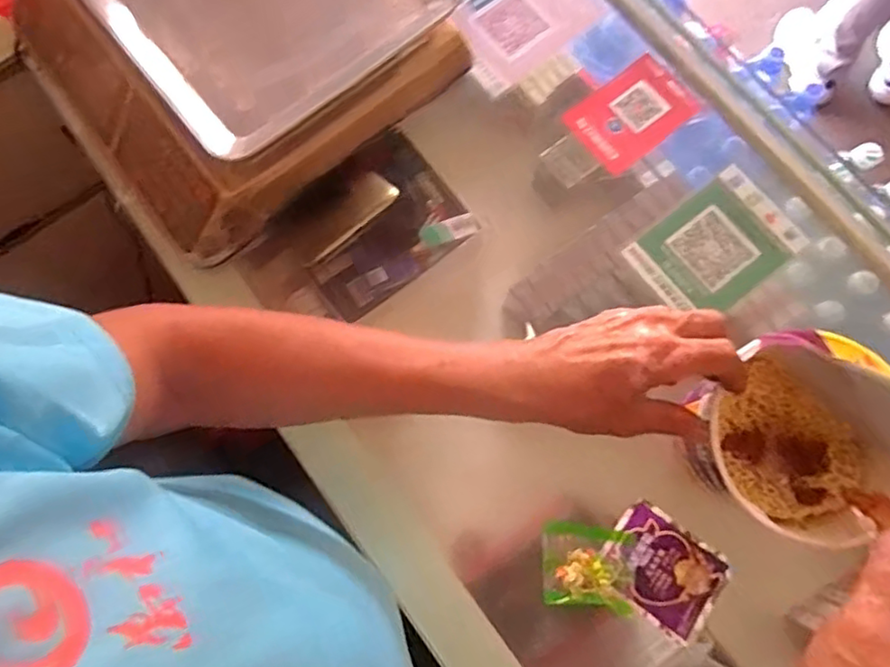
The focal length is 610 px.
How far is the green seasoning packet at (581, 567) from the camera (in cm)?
48.9
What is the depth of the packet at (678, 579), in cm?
48.8
